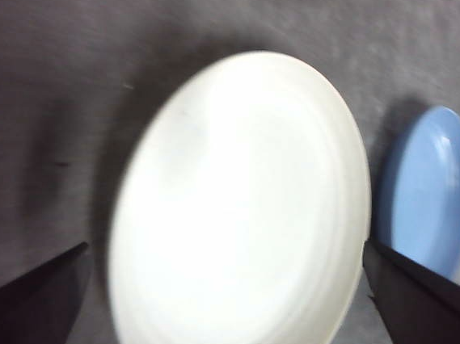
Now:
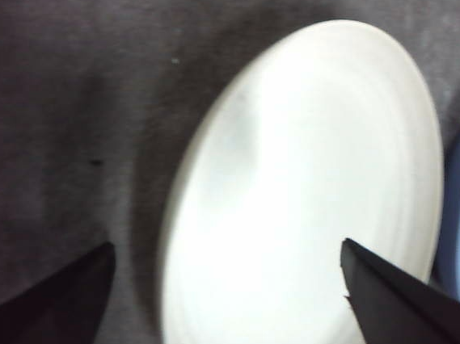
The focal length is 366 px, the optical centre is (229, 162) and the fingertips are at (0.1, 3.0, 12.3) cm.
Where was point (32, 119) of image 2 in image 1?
[11, 130]
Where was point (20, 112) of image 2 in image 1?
[2, 124]
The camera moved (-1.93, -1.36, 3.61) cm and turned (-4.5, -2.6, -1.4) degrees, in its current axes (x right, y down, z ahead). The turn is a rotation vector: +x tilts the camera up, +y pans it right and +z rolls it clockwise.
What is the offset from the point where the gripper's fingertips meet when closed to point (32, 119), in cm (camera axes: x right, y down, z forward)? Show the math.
In image 1: (11, 130)
Lens distortion: small
Without the rotation = (11, 130) rotated by (4.5, 2.6, 1.4) degrees = (32, 97)
Parallax in y = 97 - 119 = -22 px
Pixels from centre = 97 - 162 = -65 px
Depth = (focal length * move down - pixels from centre * move ahead) / parallax = (366 * (-1.36) - (-65) * 3.61) / (-22) = (-497.76 - (-234.65)) / (-22) = -263.11 / (-22) = 12.0 cm
Right of the camera = (x - centre x) * depth / focal length = (32 - 229) * 12.0 / 366 = -6.5 cm
Down from the camera = (y - centre y) * depth / focal length = (119 - 162) * 12.0 / 366 = -1.4 cm
Offset = (right, down, depth) - fingertips = (-6.5, -1.4, 12.0) - (0.1, 3.0, 12.3) = (-6.6, -4.4, -0.3) cm
Between the fingers? no
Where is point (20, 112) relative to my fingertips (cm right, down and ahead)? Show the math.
In image 1: (2, 124)
Lens distortion: small
Without the rotation = (2, 124) rotated by (4.5, 2.6, 1.4) degrees = (23, 91)
Parallax in y = 91 - 112 = -21 px
Pixels from centre = 91 - 162 = -71 px
Depth = (focal length * move down - pixels from centre * move ahead) / parallax = (366 * (-1.36) - (-71) * 3.61) / (-21) = (-497.76 - (-256.31)) / (-21) = -241.45 / (-21) = 11.5 cm
Right of the camera = (x - centre x) * depth / focal length = (20 - 229) * 11.5 / 366 = -6.6 cm
Down from the camera = (y - centre y) * depth / focal length = (112 - 162) * 11.5 / 366 = -1.6 cm
Offset = (right, down, depth) - fingertips = (-6.6, -1.6, 11.5) - (0.1, 3.0, 12.3) = (-6.7, -4.6, -0.8) cm
Between the fingers? no
